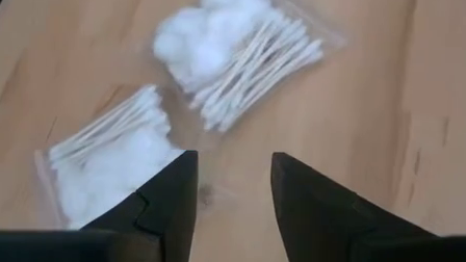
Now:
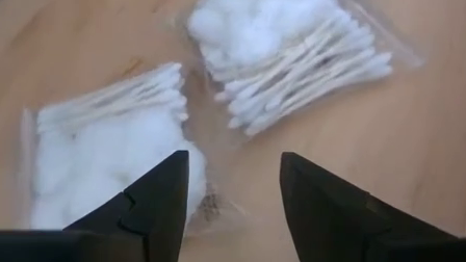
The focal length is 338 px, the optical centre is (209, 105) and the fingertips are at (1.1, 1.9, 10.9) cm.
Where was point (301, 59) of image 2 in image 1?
[250, 61]
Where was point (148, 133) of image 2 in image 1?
[141, 150]
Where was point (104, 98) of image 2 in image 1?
[99, 128]
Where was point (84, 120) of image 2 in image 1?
[87, 150]
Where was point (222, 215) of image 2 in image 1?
[215, 199]
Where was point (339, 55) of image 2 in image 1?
[279, 50]
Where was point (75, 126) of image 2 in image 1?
[81, 157]
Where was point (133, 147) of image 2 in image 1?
[133, 164]
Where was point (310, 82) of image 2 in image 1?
[261, 78]
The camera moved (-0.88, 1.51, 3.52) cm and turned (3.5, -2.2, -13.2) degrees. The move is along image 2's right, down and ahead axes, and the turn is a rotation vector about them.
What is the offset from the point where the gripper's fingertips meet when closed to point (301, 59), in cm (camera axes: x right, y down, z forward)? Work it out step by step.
Same point in image 1: (250, 61)
Lens distortion: small
Without the rotation = (250, 61) rotated by (-3.5, 2.2, 13.2) degrees = (270, 93)
Disparity in y = 93 - 59 = 34 px
Pixels from centre = 93 - 105 = -12 px
Depth = (focal length × move down - pixels from centre × move ahead) / disparity = (338 × 1.51 - (-12) × 3.52) / 34 = (510.38 - (-42.24)) / 34 = 552.62 / 34 = 16.3 cm
Right of the camera = (x - centre x) × depth / focal length = (301 - 209) × 16.3 / 338 = 4.4 cm
Down from the camera = (y - centre y) × depth / focal length = (59 - 105) × 16.3 / 338 = -2.2 cm
From the fingertips = (right, down, depth) - fingertips = (4.4, -2.2, 16.3) - (1.1, 1.9, 10.9) = (3.3, -4.1, 5.4) cm
If I closed now, would that point be between the fingertips? no
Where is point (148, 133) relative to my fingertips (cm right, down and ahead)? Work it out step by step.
Same point in image 1: (141, 150)
Lens distortion: small
Without the rotation = (141, 150) rotated by (-3.5, 2.2, 13.2) degrees = (143, 155)
Disparity in y = 155 - 133 = 22 px
Pixels from centre = 155 - 105 = 50 px
Depth = (focal length × move down - pixels from centre × move ahead) / disparity = (338 × 1.51 - 50 × 3.52) / 22 = (510.38 - 176) / 22 = 334.38 / 22 = 15.2 cm
Right of the camera = (x - centre x) × depth / focal length = (148 - 209) × 15.2 / 338 = -2.7 cm
Down from the camera = (y - centre y) × depth / focal length = (133 - 105) × 15.2 / 338 = 1.3 cm
From the fingertips = (right, down, depth) - fingertips = (-2.7, 1.3, 15.2) - (1.1, 1.9, 10.9) = (-3.8, -0.6, 4.3) cm
If I closed now, would that point be between the fingertips? no
